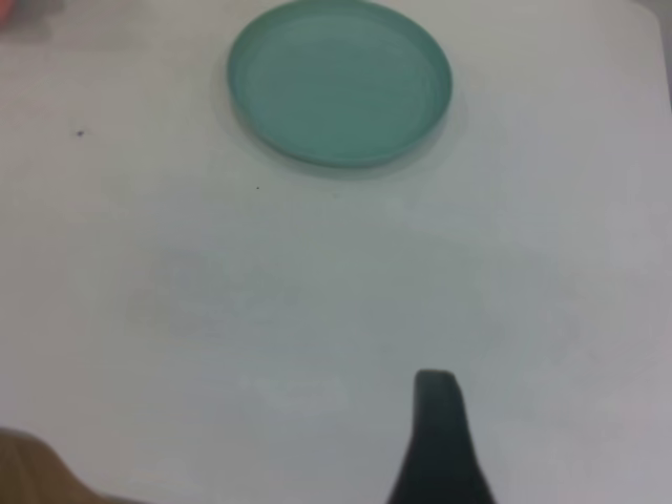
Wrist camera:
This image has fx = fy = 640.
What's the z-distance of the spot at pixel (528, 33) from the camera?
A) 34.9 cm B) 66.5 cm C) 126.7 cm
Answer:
B
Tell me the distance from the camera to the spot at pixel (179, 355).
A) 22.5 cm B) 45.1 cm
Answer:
B
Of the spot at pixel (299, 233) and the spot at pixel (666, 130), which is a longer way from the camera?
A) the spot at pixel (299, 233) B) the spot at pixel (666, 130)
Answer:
B
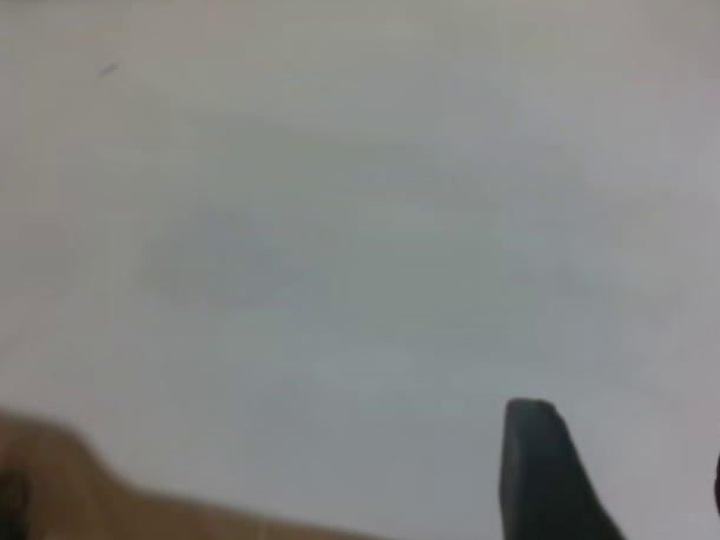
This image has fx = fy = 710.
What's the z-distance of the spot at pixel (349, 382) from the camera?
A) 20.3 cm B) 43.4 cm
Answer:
B
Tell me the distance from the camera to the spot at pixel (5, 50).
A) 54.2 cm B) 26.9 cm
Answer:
A
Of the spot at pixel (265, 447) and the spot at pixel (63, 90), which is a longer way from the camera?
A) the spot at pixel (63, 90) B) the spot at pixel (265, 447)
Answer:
A
